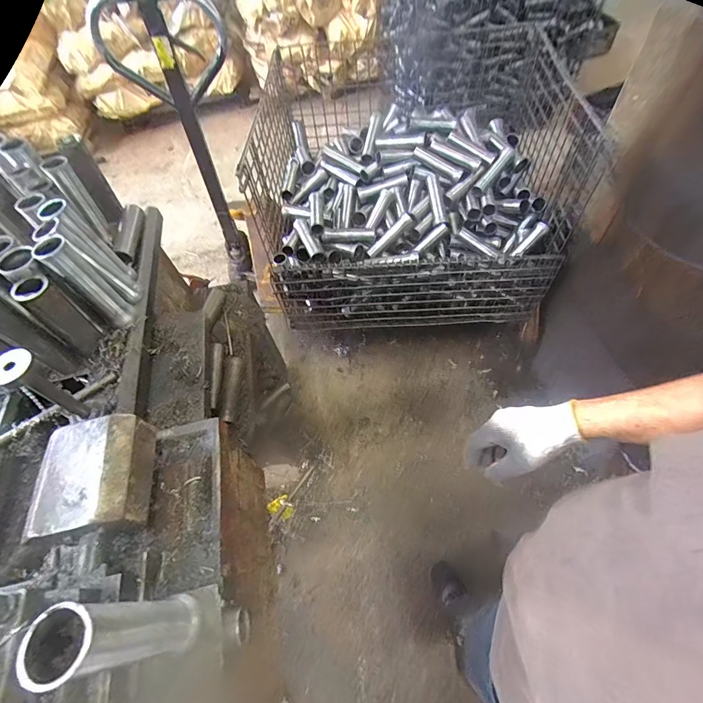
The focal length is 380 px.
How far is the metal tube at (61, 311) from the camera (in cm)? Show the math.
Edge pixels: (19, 280), (98, 347)
Physical size: about 17.7 cm
Size in the image = sqrt((98 - 19)^2 + (347 - 280)^2) = 104 px
Distance from the camera = focal length * physical size / size in the image = 380 * 17.7 / 104 = 64.7 cm
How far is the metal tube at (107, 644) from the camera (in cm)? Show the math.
Edge pixels: (15, 662), (200, 608)
Physical size: about 17.9 cm
Size in the image = sqrt((200 - 15)^2 + (662 - 608)^2) = 193 px
Distance from the camera = focal length * physical size / size in the image = 380 * 17.9 / 193 = 35.2 cm
